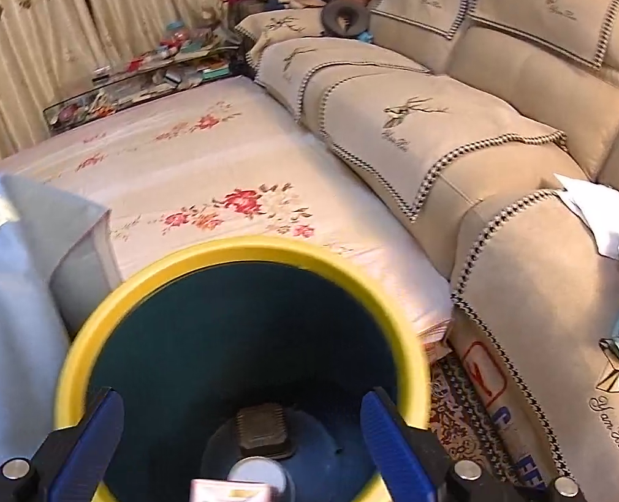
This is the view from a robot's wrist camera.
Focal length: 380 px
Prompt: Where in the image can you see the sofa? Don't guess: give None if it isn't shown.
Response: (489, 141)

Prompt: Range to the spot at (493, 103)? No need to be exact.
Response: 0.99 m.

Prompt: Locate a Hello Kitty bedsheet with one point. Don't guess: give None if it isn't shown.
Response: None

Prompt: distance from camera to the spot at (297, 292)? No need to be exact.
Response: 0.29 m.

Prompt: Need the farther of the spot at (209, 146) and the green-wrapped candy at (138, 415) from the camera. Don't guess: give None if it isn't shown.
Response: None

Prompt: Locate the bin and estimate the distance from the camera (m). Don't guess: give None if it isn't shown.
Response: (238, 404), 0.40 m

